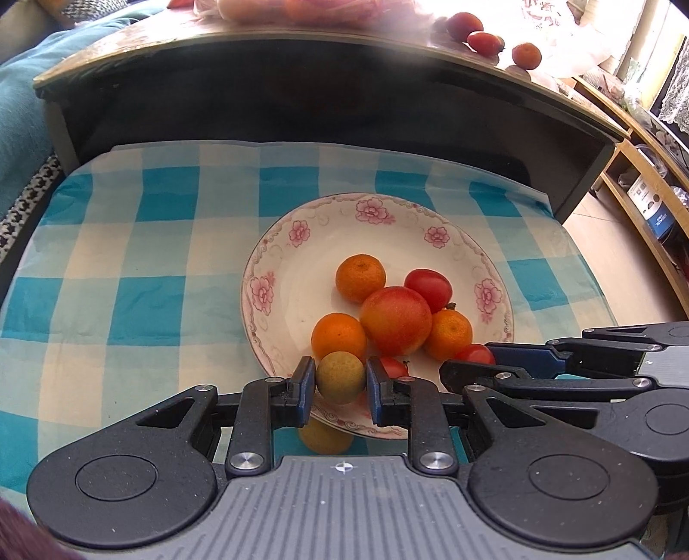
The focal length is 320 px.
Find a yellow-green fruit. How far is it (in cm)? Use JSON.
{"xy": [339, 376], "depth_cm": 14.5}
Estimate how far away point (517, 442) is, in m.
0.061
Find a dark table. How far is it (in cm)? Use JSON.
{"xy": [301, 64], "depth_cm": 20.1}
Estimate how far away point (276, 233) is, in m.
0.216
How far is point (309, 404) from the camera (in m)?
0.115
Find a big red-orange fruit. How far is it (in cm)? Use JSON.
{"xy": [395, 320], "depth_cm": 18.3}
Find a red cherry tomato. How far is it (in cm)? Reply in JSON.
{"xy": [473, 353], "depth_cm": 16.7}
